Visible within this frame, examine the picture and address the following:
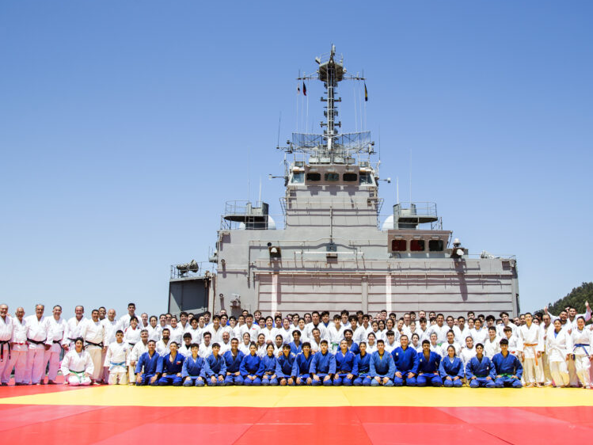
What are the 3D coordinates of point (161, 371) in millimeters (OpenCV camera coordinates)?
(-2884, 3190, 12220)

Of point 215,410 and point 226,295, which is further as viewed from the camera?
point 226,295

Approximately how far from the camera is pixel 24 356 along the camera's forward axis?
12.4m

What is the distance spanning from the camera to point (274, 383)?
474 inches

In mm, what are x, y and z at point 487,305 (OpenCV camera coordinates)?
(7198, 3123, 20796)

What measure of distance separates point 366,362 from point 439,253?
1077cm

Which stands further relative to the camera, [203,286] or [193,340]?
[203,286]

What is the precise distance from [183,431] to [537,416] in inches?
163

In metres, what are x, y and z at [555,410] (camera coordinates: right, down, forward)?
(3.44, 2.50, 7.31)

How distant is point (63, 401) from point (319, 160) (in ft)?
62.7

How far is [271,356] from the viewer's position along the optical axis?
12298 mm

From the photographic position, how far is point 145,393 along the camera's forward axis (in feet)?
33.8

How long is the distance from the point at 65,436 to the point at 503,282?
18486mm

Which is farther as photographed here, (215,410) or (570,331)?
(570,331)

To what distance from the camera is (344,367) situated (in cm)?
1195

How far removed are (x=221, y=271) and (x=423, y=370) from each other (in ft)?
35.8

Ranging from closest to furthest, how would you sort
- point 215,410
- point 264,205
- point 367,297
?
point 215,410
point 367,297
point 264,205

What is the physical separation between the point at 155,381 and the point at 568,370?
30.0 ft

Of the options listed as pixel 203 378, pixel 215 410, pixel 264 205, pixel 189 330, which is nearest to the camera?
pixel 215 410

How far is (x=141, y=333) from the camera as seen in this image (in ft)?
43.4

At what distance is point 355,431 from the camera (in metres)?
5.63

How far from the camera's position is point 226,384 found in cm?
1203

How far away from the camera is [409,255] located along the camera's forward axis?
71.3 ft
